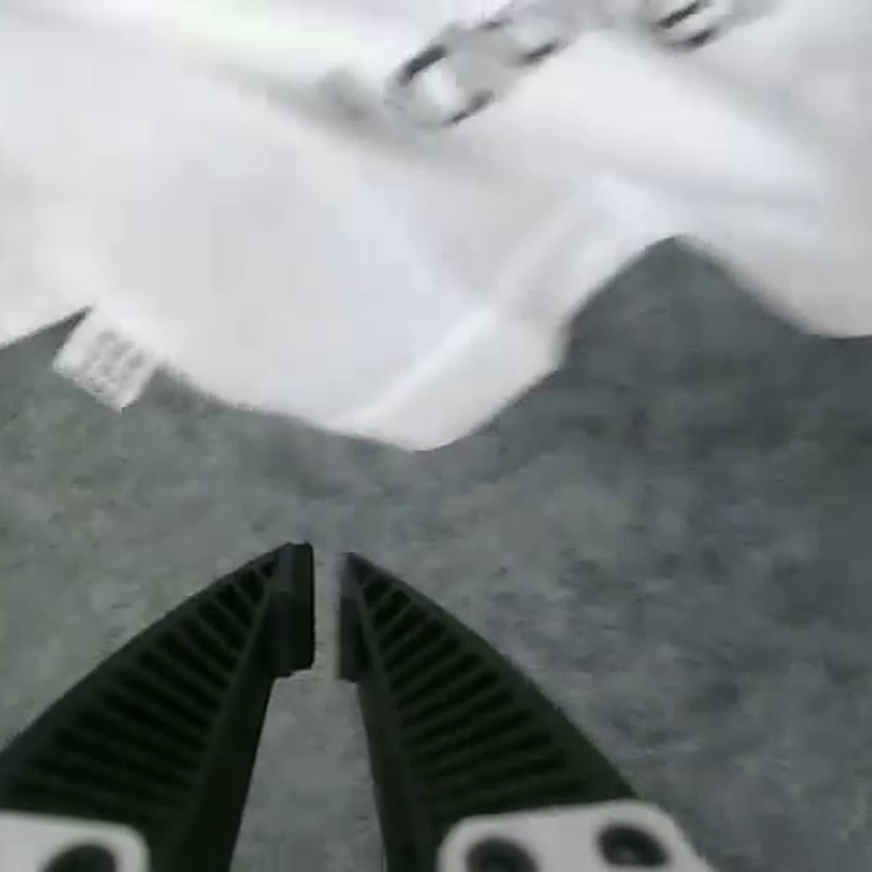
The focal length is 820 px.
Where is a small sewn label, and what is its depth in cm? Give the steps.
Position in the image: (106, 360)
Opposite edges: (68, 336), (142, 389)
Size in pixels = √((142 - 68)² + (389 - 336)²) = 91 px
True size ≈ 1.9 cm
Distance from the camera = focal length × true size / size in pixels = 820 × 1.9 / 91 = 17.1 cm
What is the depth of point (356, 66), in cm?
15.0
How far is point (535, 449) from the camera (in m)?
0.188
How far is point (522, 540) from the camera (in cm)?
19.9
